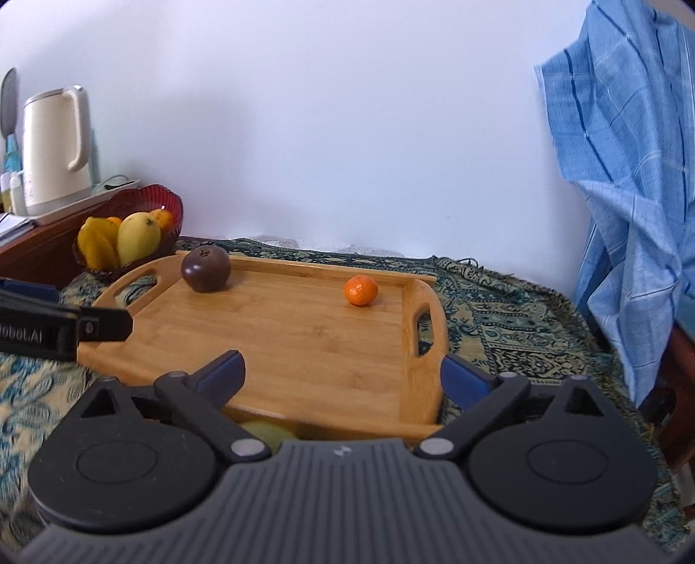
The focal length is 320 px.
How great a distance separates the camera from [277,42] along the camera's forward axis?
48.9 centimetres

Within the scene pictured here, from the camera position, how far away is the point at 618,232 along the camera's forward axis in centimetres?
41.8

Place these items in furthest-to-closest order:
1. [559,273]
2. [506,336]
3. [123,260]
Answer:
[559,273] → [123,260] → [506,336]

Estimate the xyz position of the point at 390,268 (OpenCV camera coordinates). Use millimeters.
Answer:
(71, -15, 498)

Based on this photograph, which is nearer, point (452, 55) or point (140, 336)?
point (140, 336)

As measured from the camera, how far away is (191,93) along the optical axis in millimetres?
554

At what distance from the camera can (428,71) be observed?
0.473m

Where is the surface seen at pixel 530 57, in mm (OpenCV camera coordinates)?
(337, -401, 413)

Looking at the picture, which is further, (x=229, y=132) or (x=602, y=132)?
(x=229, y=132)

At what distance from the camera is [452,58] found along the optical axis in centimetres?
45.2

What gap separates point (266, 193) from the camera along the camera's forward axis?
0.622 metres

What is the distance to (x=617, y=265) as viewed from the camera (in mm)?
427

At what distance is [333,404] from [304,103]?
52.3 cm

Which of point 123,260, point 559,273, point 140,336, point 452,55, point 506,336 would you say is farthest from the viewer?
point 559,273

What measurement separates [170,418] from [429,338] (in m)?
0.281

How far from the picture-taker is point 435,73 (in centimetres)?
47.2

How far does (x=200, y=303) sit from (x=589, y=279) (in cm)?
64.0

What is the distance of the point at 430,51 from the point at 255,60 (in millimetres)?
329

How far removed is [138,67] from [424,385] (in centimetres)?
86.5

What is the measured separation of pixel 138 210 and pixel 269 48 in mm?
401

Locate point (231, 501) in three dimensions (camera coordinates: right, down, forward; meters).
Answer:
(-0.018, 0.036, 0.041)

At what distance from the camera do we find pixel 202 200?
2.142 feet
